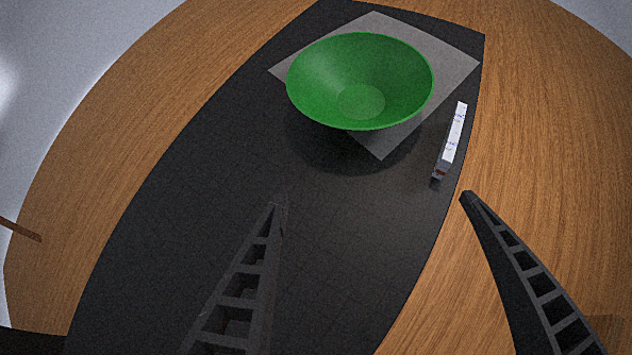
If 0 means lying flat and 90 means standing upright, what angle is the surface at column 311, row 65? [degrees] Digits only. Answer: 49
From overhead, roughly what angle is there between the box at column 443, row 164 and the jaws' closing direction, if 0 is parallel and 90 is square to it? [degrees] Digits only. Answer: 59
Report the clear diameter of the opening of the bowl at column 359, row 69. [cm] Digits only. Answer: 22.9
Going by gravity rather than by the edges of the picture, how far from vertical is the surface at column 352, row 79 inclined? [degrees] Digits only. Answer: 51
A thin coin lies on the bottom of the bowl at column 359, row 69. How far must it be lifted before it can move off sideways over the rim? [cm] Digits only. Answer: 7.3
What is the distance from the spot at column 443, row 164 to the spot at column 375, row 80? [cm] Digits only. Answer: 21.4
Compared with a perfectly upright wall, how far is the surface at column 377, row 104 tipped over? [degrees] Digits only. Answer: 90
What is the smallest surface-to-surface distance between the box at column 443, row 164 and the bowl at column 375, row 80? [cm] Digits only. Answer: 4.8
